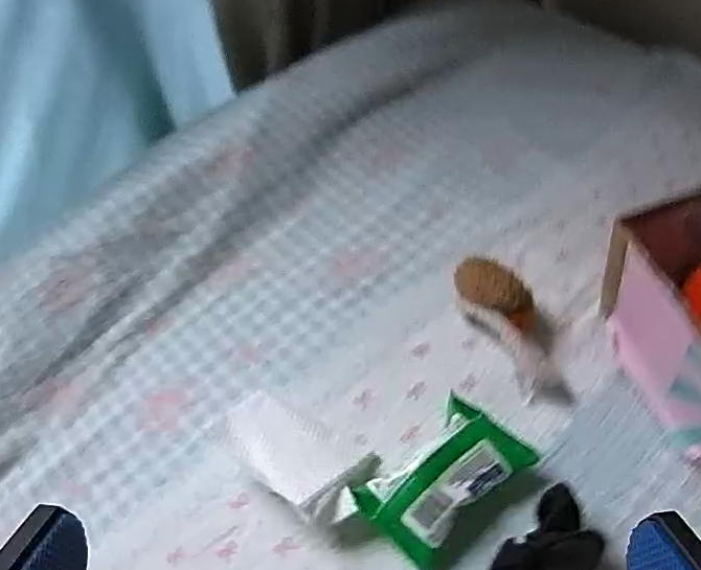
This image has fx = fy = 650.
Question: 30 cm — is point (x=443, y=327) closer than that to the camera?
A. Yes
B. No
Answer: B

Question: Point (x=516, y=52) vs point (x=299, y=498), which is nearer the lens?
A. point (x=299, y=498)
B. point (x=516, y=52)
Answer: A

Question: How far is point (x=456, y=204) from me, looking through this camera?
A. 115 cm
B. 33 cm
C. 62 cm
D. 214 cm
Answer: C

